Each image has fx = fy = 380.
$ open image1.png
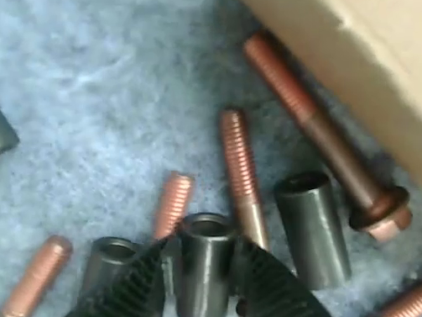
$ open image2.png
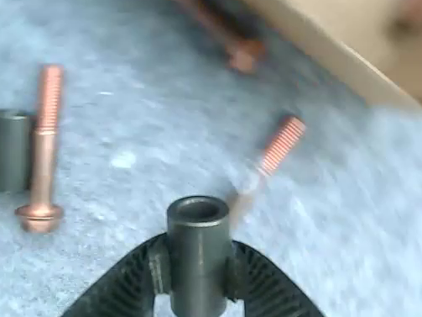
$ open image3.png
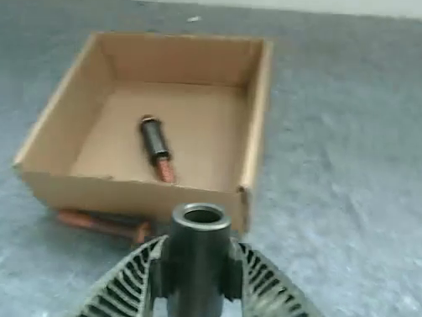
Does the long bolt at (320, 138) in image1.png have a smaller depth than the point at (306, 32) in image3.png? yes
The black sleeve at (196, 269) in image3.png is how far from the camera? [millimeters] 108
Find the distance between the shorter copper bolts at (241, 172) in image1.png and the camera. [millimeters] 117
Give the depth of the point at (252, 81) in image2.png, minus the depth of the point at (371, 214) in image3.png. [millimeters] -86
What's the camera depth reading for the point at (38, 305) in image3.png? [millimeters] 237
